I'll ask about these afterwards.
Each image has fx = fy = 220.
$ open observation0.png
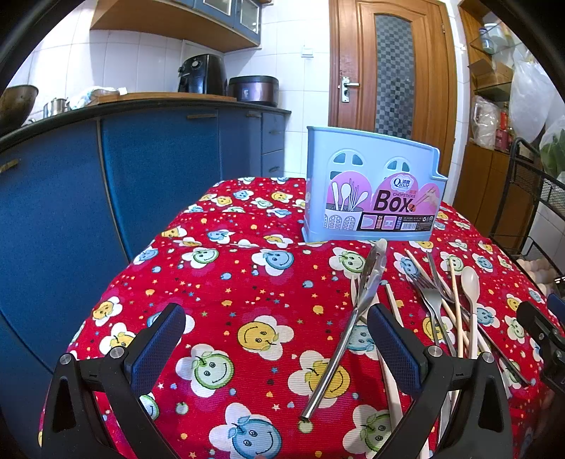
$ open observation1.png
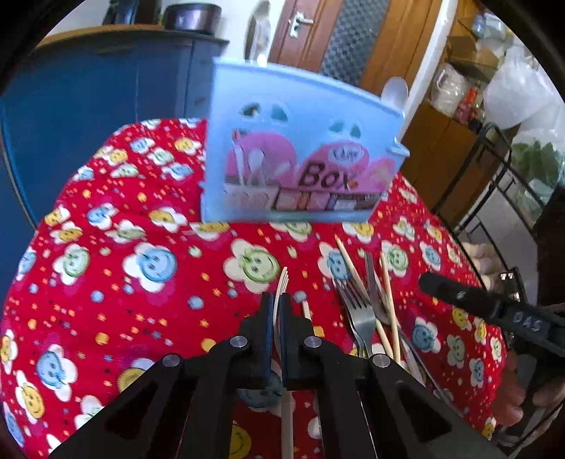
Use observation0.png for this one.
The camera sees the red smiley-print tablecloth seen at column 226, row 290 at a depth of 0.18 m.
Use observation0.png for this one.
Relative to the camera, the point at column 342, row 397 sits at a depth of 0.10 m.
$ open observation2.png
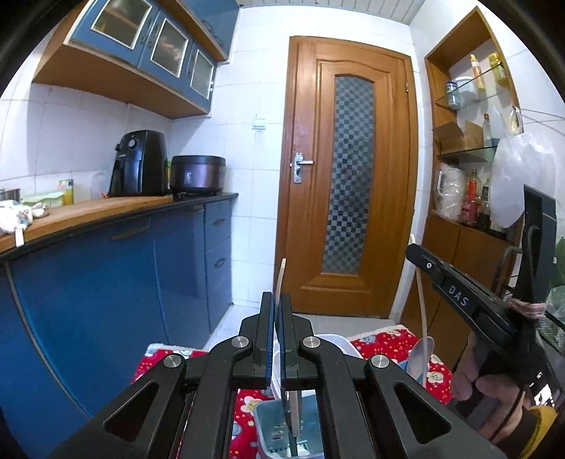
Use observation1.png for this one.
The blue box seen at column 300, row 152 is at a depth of 0.15 m.
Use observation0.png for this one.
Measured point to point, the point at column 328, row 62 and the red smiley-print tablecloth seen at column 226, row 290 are 1.51 m apart.
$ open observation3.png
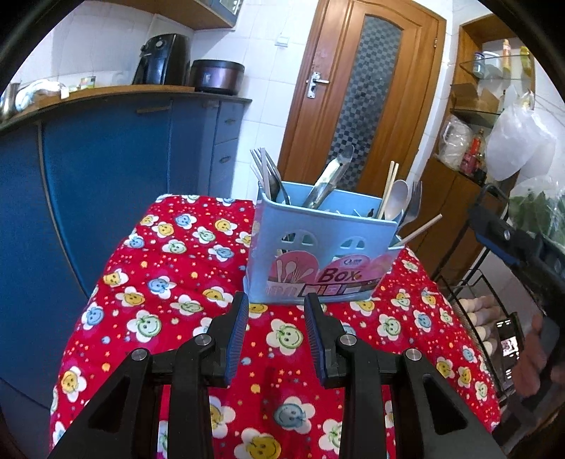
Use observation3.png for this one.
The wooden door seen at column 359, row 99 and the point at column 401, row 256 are 1.13 m apart.
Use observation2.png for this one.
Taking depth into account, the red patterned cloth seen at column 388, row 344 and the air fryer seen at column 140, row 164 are 0.97 m apart.
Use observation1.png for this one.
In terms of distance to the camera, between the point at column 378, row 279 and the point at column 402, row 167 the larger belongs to the point at column 402, row 167.
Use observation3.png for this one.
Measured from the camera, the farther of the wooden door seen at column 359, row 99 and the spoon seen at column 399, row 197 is the wooden door.
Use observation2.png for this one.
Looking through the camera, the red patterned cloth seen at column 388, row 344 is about 0.38 m away.
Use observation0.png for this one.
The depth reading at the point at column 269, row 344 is 0.14 m.
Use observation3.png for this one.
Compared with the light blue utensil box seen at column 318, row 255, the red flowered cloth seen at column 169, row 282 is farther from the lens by 0.04 m.
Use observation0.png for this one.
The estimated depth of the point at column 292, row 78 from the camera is 1.16 m.
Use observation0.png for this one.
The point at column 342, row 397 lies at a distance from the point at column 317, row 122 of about 1.48 m.
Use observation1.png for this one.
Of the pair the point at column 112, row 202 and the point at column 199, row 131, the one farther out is the point at column 199, row 131.
